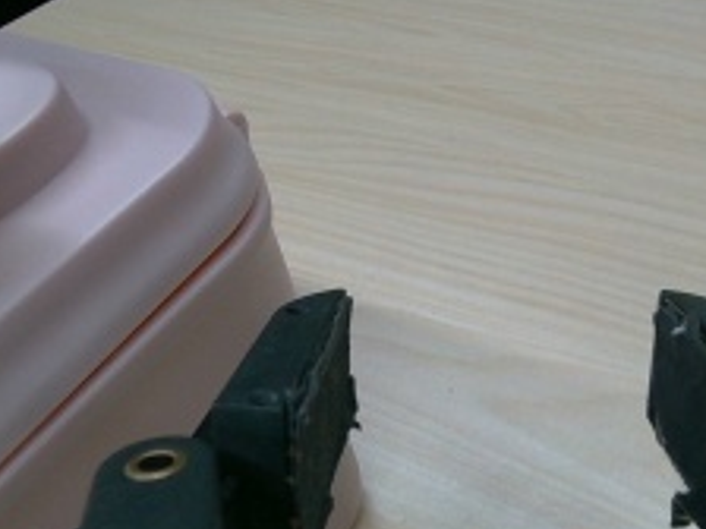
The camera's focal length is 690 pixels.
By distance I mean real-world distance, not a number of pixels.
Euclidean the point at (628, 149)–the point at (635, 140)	0.8 cm
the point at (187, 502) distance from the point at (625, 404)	20.2 cm
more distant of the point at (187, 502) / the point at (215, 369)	The point at (215, 369)
